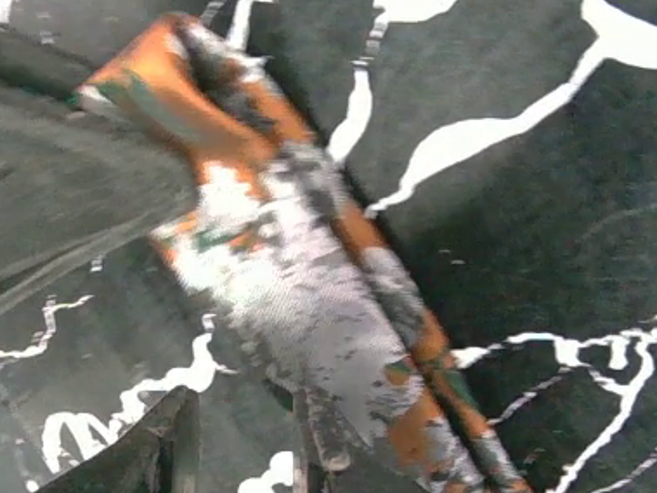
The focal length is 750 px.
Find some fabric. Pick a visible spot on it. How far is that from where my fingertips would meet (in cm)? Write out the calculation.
Where the fingertips would meet: at (240, 402), depth ≈ 14.9 cm
Fabric: at (276, 252), depth ≈ 14.7 cm
Ahead = object depth - fingertip depth = 14.7 - 14.9 = -0.2 cm
Right of the fingertips ≈ 0.7 cm
Down from the fingertips ≈ -2.9 cm
Distance = √(ahead² + right² + down²) = √((-0.2)² + 0.7² + (-2.9)²) = 3.0 cm
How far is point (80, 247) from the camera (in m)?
0.14
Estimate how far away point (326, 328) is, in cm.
14.7
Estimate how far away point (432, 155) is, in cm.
13.6
